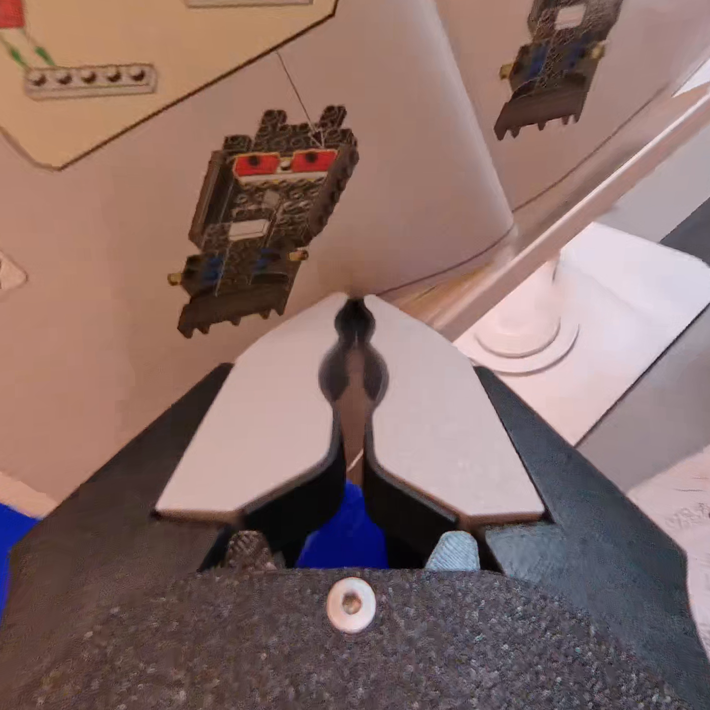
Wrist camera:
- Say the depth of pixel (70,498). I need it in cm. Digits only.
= 6.6
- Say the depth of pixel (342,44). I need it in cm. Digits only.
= 9.3
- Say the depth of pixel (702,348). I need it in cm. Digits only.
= 25.2
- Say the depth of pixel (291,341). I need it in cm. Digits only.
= 10.2
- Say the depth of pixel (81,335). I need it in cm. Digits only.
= 11.1
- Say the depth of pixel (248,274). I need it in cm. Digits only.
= 11.6
